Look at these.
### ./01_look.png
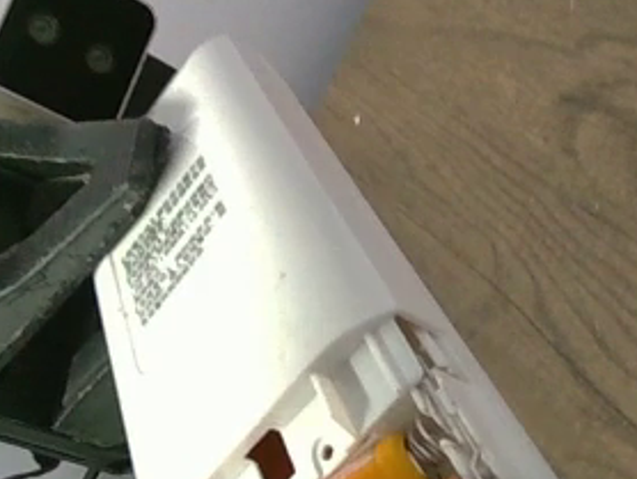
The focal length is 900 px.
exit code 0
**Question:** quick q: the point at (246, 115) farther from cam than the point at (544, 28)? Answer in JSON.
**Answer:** {"result": false}

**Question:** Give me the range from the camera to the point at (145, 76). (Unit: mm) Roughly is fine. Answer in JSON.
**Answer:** {"result_mm": 260}

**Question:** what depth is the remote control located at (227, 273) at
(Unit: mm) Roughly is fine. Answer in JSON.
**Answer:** {"result_mm": 135}

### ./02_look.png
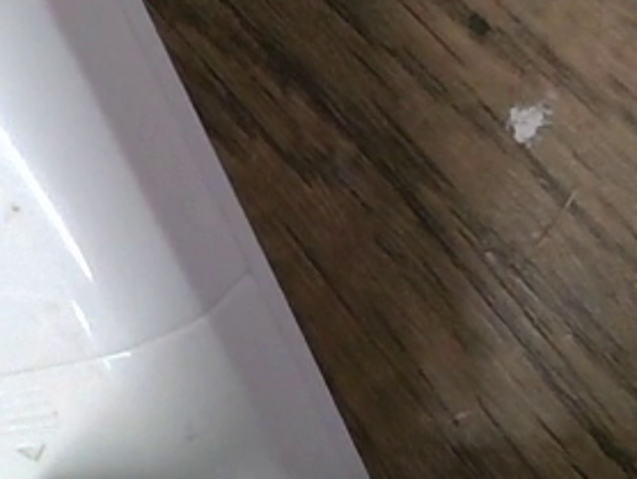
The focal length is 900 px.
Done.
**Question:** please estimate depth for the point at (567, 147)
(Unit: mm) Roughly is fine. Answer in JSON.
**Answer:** {"result_mm": 91}

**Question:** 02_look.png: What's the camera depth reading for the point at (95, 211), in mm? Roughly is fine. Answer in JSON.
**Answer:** {"result_mm": 75}

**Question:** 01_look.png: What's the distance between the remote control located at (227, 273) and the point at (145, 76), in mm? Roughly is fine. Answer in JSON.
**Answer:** {"result_mm": 141}

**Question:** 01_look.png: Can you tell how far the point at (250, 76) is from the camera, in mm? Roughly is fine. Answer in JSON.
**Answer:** {"result_mm": 165}

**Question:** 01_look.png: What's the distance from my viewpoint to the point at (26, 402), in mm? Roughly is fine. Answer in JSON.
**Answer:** {"result_mm": 204}

